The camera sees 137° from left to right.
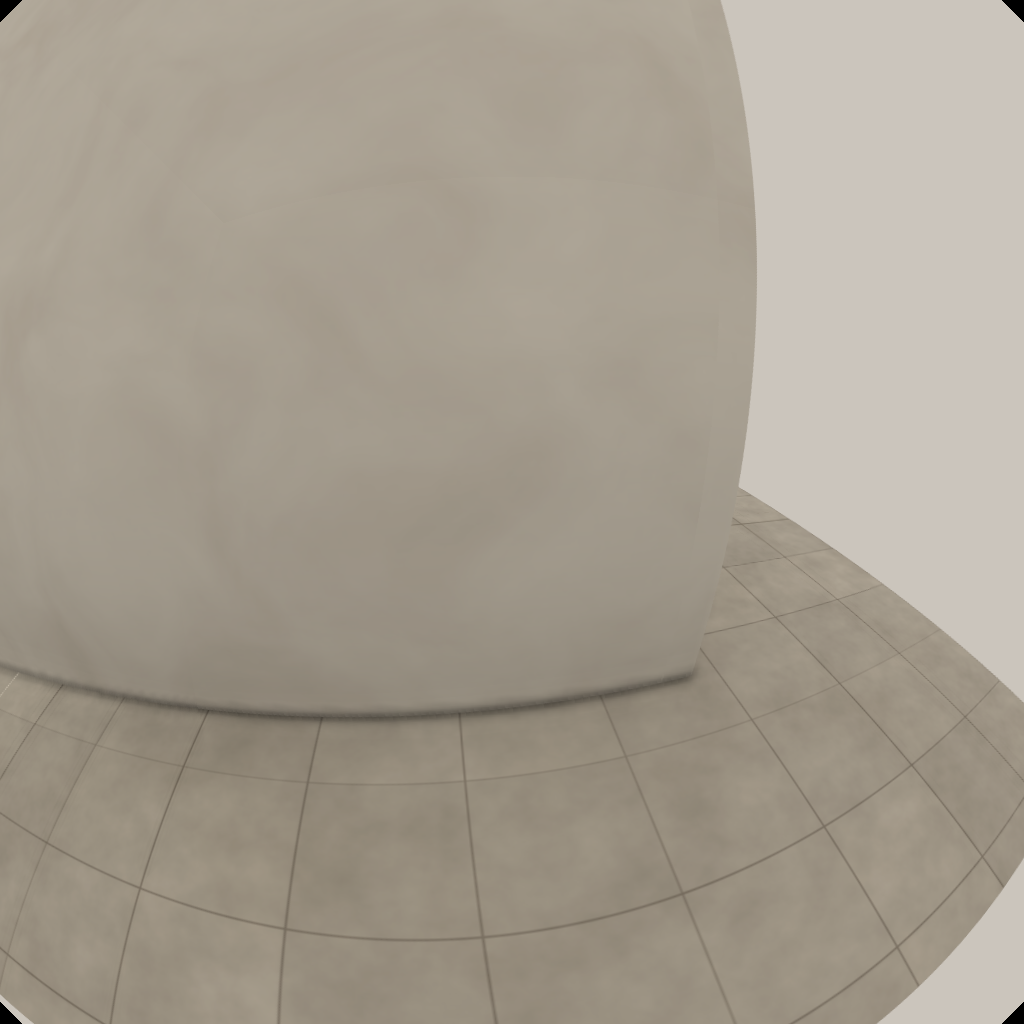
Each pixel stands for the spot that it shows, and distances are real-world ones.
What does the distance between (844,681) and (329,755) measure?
3.896 feet

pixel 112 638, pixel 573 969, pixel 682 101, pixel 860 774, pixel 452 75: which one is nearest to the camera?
pixel 573 969

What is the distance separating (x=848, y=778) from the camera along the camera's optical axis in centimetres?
53.8

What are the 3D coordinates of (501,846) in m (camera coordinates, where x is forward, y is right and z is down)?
(0.537, -0.017, 0.535)

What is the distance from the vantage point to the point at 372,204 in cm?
44.9

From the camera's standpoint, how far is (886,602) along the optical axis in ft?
3.385

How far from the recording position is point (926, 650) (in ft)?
2.593

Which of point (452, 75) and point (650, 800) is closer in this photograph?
point (452, 75)

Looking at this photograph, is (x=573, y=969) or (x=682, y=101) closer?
(x=573, y=969)

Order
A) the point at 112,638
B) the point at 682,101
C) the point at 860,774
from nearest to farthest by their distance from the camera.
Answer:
1. the point at 682,101
2. the point at 860,774
3. the point at 112,638

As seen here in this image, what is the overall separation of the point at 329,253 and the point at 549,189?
314 mm

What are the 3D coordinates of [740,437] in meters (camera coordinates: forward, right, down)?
(0.663, 0.398, -0.130)

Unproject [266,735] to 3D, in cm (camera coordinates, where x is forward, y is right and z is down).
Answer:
(70.7, -51.5, 46.8)

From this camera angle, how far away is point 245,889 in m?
0.392

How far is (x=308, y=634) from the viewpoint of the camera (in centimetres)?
69.1

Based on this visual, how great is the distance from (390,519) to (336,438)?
147 millimetres

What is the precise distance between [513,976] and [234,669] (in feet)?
2.444

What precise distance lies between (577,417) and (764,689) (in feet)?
2.497

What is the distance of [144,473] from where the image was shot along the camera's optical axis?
0.530m

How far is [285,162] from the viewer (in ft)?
1.299

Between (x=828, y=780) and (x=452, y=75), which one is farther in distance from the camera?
(x=828, y=780)

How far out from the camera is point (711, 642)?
0.985m

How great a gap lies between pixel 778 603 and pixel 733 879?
0.877 metres
